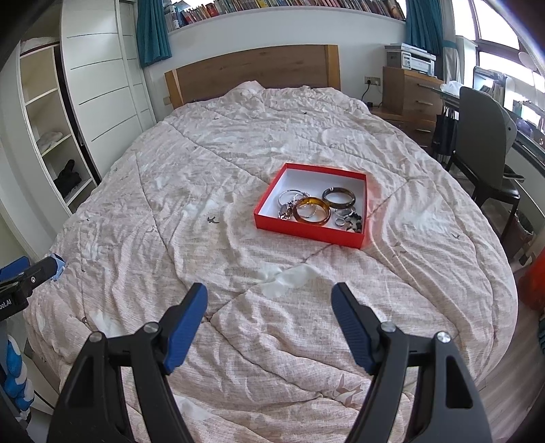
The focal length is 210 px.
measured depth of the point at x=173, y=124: 115.8 centimetres.
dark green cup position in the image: Not in the image.
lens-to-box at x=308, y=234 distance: 36.6 centimetres.
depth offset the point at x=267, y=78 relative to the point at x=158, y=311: 115.1 centimetres.
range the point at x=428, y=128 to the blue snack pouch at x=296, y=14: Blue snack pouch not visible.
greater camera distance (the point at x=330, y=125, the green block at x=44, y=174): Not found.
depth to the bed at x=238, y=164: 61.2 centimetres.
